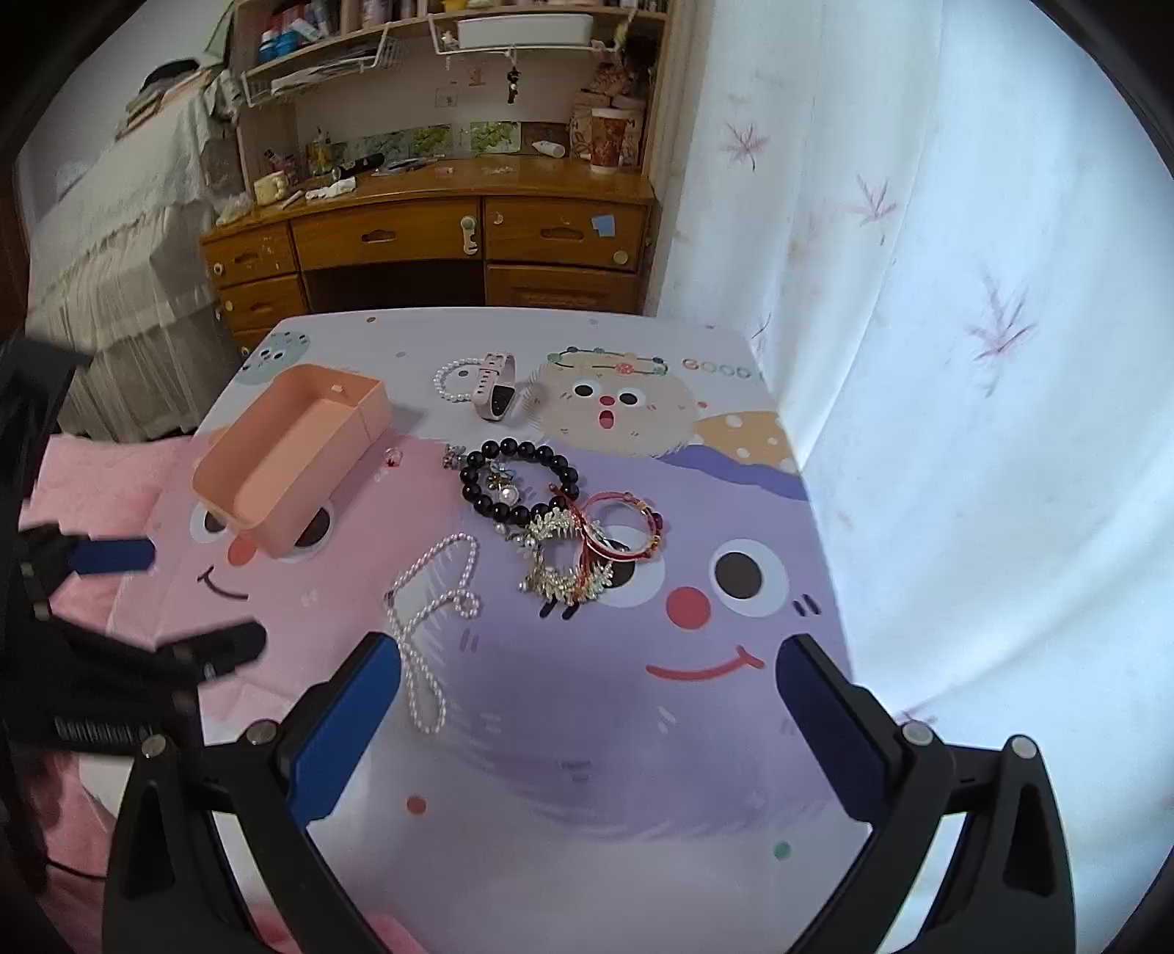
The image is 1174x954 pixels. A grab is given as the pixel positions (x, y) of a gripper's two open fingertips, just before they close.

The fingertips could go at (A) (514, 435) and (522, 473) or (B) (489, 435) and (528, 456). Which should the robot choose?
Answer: A

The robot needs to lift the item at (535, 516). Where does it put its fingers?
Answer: [[531, 492], [586, 468]]

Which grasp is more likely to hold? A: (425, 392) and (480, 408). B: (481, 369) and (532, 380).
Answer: B

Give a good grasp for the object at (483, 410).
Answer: [[465, 385], [520, 398]]

